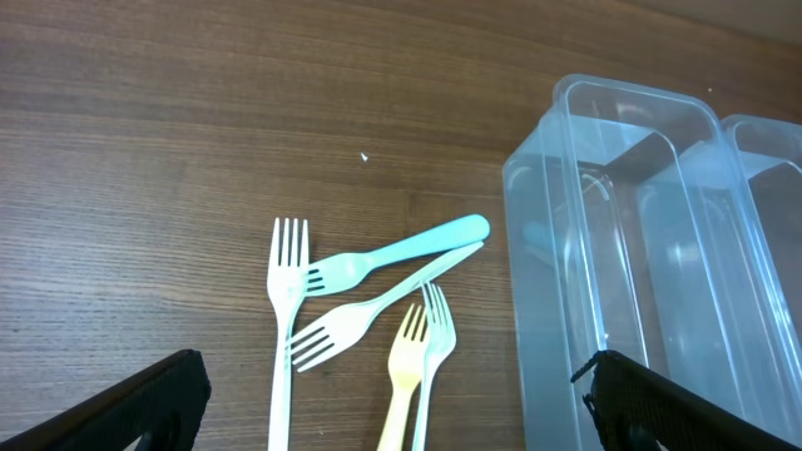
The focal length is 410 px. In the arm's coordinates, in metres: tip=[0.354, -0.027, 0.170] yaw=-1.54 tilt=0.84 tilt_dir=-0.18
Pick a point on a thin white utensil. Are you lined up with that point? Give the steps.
Thin white utensil: pixel (330, 336)
Going straight down, the gripper lands at: (330, 374)
Error right in the image ≈ -0.001 m
Error up in the image ≈ 0.024 m
Image right, in the arm's axes = (cos(yaw), sin(yaw)) = (cos(-1.54), sin(-1.54)) = (0.031, -1.000)
Image up, in the arm's axes = (-sin(yaw), cos(yaw)) = (1.000, 0.031)
Move = error right × image right + error up × image up = -0.001 × (0.031, -1.000) + 0.024 × (1.000, 0.031) = (0.024, 0.002) m
Target = tip + move = (0.354, -0.027) + (0.024, 0.002) = (0.378, -0.025) m
Distance to move = √(0.024² + 0.002²) = 0.024 m
Lined up (within 0.02 m)? 0.024 ≥ 0.02, so no
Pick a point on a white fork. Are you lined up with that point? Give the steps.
White fork: pixel (288, 267)
Going straight down, the gripper lands at: (330, 374)
Error right in the image ≈ -0.033 m
Error up in the image ≈ 0.068 m
Image right, in the arm's axes = (cos(yaw), sin(yaw)) = (cos(-1.54), sin(-1.54)) = (0.031, -1.000)
Image up, in the arm's axes = (-sin(yaw), cos(yaw)) = (1.000, 0.031)
Move = error right × image right + error up × image up = -0.033 × (0.031, -1.000) + 0.068 × (1.000, 0.031) = (0.067, 0.035) m
Target = tip + move = (0.354, -0.027) + (0.067, 0.035) = (0.421, 0.008) m
Distance to move = √(0.067² + 0.035²) = 0.076 m
Lined up (within 0.02 m)? 0.076 ≥ 0.02, so no
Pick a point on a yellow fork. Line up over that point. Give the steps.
Yellow fork: pixel (407, 352)
Going straight down, the gripper lands at: (330, 374)
Error right in the image ≈ 0.050 m
Error up in the image ≈ 0.014 m
Image right, in the arm's axes = (cos(yaw), sin(yaw)) = (cos(-1.54), sin(-1.54)) = (0.031, -1.000)
Image up, in the arm's axes = (-sin(yaw), cos(yaw)) = (1.000, 0.031)
Move = error right × image right + error up × image up = 0.050 × (0.031, -1.000) + 0.014 × (1.000, 0.031) = (0.016, -0.050) m
Target = tip + move = (0.354, -0.027) + (0.016, -0.050) = (0.370, -0.077) m
Distance to move = √(0.016² + (-0.050)²) = 0.052 m
Lined up to begin with (within 0.02 m)? 0.052 ≥ 0.02, so no
